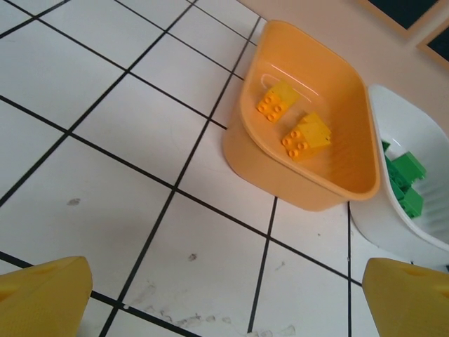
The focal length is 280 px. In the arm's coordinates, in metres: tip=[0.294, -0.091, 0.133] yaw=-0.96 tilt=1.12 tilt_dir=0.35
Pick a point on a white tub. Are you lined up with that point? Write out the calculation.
White tub: at (419, 239)
Going straight down, the gripper lands at: (141, 313)
Offset right in the picture: about 0.249 m
Offset up in the picture: about 0.072 m
Picture right, in the arm's axes = (cos(yaw), sin(yaw)) = (cos(-0.96), sin(-0.96)) = (0.574, -0.819)
Picture up, in the arm's axes = (-sin(yaw), cos(yaw)) = (0.819, 0.574)
Move = offset right * picture right + offset up * picture up = 0.249 * (0.574, -0.819) + 0.072 * (0.819, 0.574) = (0.202, -0.163) m
Goal = tip + move = (0.294, -0.091) + (0.202, -0.163) = (0.496, -0.254) m
Distance to move = sqrt(0.202^2 + (-0.163)^2) = 0.260 m
Lined up (within 0.02 m)? 0.260 >= 0.02, so no
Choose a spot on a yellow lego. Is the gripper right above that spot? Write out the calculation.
Yellow lego: at (281, 96)
Going straight down, the gripper lands at: (141, 313)
Offset right in the picture: about 0.118 m
Offset up in the picture: about 0.232 m
Picture right, in the arm's axes = (cos(yaw), sin(yaw)) = (cos(-0.96), sin(-0.96)) = (0.574, -0.819)
Picture up, in the arm's axes = (-sin(yaw), cos(yaw)) = (0.819, 0.574)
Move = offset right * picture right + offset up * picture up = 0.118 * (0.574, -0.819) + 0.232 * (0.819, 0.574) = (0.258, 0.037) m
Goal = tip + move = (0.294, -0.091) + (0.258, 0.037) = (0.552, -0.054) m
Distance to move = sqrt(0.258^2 + 0.037^2) = 0.261 m
Lined up (within 0.02 m)? 0.261 >= 0.02, so no
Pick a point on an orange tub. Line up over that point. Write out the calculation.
Orange tub: at (342, 173)
Going straight down, the gripper lands at: (141, 313)
Offset right in the picture: about 0.203 m
Offset up in the picture: about 0.154 m
Picture right, in the arm's axes = (cos(yaw), sin(yaw)) = (cos(-0.96), sin(-0.96)) = (0.574, -0.819)
Picture up, in the arm's axes = (-sin(yaw), cos(yaw)) = (0.819, 0.574)
Move = offset right * picture right + offset up * picture up = 0.203 * (0.574, -0.819) + 0.154 * (0.819, 0.574) = (0.243, -0.078) m
Goal = tip + move = (0.294, -0.091) + (0.243, -0.078) = (0.537, -0.169) m
Distance to move = sqrt(0.243^2 + (-0.078)^2) = 0.255 m
Lined up before moving (within 0.02 m)? 0.255 >= 0.02, so no
